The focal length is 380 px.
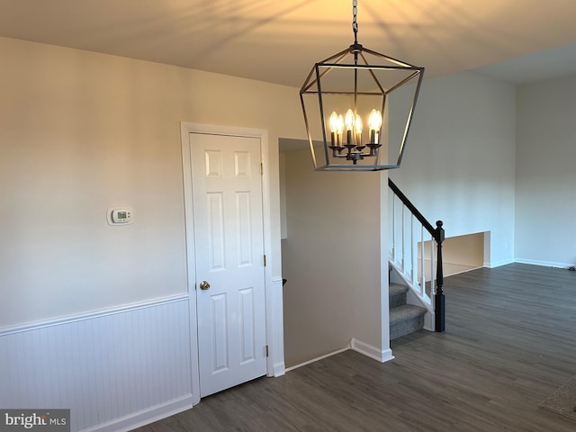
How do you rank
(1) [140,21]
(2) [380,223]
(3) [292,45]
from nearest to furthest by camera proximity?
(1) [140,21]
(3) [292,45]
(2) [380,223]

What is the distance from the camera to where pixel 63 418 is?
2.43m

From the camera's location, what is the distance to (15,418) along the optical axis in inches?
90.5

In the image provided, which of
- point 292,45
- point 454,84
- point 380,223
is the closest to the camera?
point 292,45

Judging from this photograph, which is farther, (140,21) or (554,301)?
(554,301)

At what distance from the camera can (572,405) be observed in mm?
2793

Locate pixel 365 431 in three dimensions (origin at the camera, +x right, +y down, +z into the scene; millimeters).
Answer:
(526, 1456, 2598)

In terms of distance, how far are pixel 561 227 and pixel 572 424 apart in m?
5.87

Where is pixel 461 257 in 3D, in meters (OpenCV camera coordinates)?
(3.60, 0.87, 7.99)

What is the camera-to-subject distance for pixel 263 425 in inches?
106

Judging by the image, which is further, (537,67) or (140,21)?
(537,67)

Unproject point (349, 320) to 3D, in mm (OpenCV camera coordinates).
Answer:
(642, 1092, 4008)

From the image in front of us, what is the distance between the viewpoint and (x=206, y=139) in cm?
296

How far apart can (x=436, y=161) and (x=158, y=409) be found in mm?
5212

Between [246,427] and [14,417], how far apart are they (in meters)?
1.42

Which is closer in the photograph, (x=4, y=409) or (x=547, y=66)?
(x=4, y=409)

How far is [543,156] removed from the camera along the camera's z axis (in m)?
7.52

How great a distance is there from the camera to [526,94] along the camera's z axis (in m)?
7.68

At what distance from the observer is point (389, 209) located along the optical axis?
17.2 ft

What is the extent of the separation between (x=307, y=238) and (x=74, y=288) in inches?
103

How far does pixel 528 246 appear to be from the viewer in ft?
25.5

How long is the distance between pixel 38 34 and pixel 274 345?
2.80 m

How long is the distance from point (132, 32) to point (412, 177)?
453cm
